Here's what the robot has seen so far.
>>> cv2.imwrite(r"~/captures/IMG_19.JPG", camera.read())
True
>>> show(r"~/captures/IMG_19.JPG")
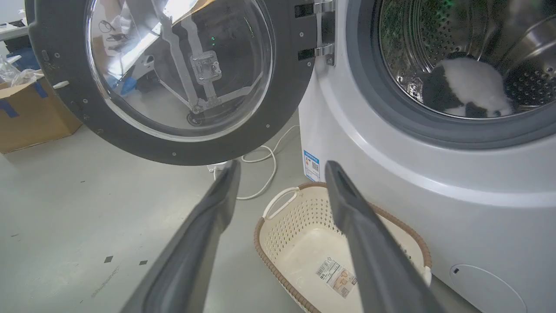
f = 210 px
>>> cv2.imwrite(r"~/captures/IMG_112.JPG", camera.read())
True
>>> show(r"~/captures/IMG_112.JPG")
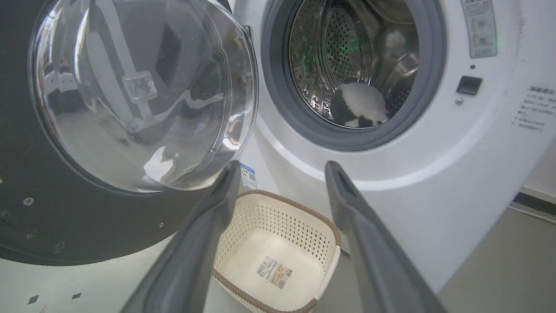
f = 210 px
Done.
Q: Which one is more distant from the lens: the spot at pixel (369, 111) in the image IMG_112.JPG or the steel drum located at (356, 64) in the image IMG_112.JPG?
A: The steel drum located at (356, 64) in the image IMG_112.JPG
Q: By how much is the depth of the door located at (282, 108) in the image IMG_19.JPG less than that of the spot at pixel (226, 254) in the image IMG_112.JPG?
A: 13.1 centimetres
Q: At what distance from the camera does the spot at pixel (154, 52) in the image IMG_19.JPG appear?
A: 33.0 centimetres
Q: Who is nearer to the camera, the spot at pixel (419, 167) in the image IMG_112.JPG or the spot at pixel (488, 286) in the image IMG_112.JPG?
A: The spot at pixel (419, 167) in the image IMG_112.JPG
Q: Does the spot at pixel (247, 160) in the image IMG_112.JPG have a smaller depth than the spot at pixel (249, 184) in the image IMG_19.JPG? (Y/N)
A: Y
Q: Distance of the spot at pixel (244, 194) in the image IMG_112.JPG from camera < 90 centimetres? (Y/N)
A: Y
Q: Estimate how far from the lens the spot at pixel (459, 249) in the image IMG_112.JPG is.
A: 33.9 centimetres
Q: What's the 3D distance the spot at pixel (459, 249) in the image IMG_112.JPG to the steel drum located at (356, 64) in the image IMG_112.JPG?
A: 57.7 centimetres
